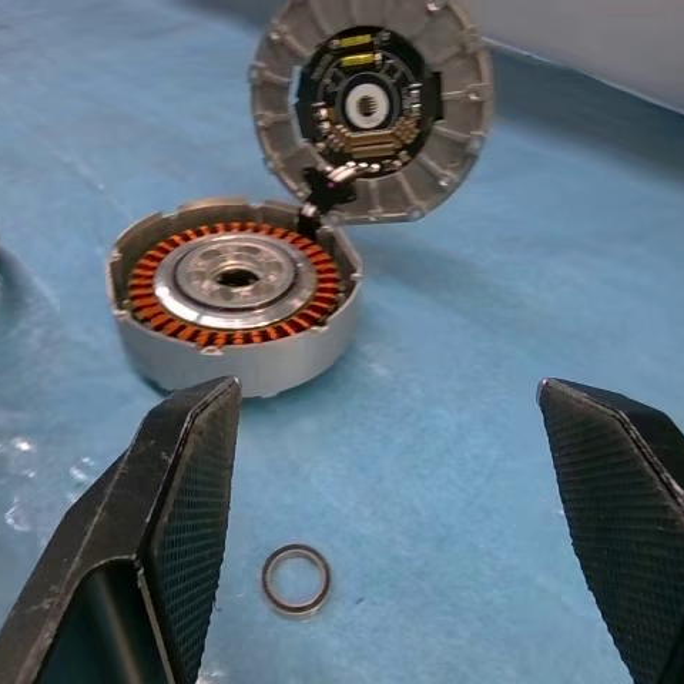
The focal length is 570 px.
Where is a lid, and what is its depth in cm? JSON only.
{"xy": [379, 84], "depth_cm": 21.2}
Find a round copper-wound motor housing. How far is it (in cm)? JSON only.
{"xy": [221, 291], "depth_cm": 20.2}
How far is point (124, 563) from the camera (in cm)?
6.0
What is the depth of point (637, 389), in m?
0.223
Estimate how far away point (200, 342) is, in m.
0.187
